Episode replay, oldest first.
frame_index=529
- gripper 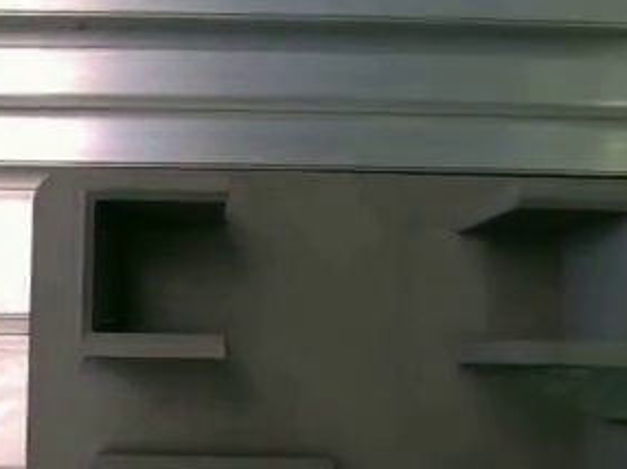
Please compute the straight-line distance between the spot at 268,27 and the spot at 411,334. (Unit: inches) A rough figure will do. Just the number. 3
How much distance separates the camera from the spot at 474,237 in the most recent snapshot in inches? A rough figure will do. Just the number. 9
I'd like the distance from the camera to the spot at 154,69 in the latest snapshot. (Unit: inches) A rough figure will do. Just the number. 9
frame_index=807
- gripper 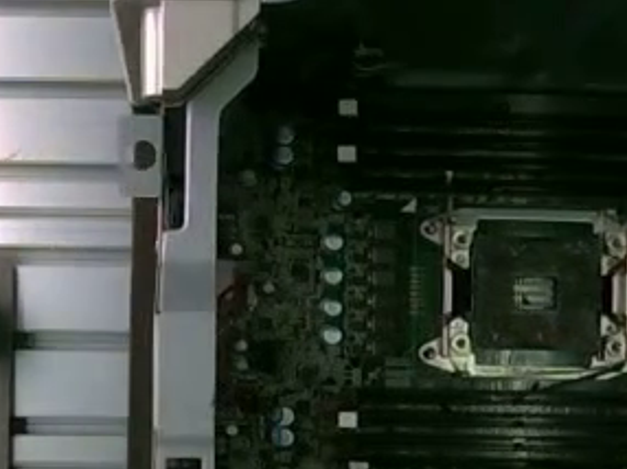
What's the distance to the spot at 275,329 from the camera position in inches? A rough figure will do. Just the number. 15
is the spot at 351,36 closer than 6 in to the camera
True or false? False.
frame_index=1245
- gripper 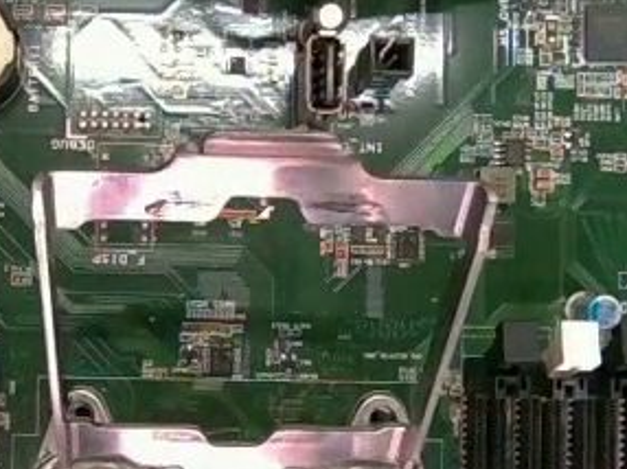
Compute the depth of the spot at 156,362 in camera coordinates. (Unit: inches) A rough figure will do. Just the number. 6
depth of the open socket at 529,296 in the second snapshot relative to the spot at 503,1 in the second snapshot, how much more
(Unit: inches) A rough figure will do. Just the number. 4
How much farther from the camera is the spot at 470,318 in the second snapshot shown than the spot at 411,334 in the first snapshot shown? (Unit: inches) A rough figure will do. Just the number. 7
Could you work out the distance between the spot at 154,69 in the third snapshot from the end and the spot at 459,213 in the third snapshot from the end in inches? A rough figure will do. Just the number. 3
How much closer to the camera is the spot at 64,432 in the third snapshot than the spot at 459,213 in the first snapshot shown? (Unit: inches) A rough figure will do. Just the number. 3
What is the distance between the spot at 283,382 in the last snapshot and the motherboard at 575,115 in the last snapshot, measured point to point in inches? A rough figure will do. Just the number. 3
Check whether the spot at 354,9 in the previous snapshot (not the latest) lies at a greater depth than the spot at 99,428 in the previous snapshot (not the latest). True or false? False.
